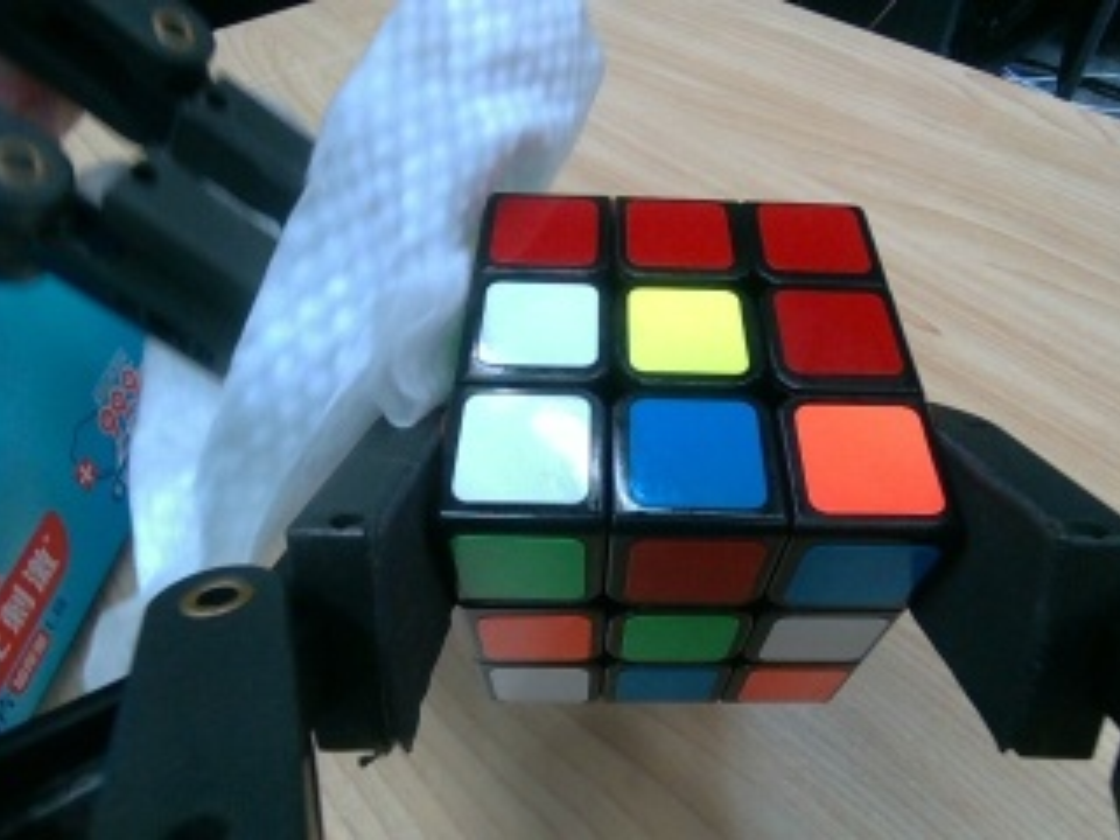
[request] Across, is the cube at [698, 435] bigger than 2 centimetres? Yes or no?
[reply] yes
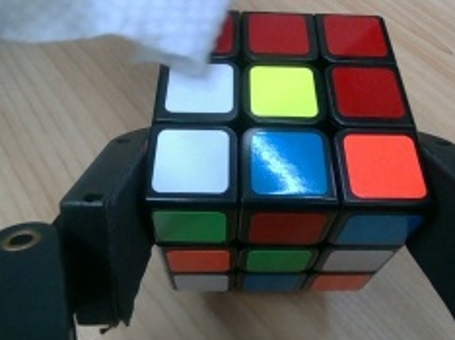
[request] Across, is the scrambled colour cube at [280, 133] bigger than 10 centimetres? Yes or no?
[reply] no
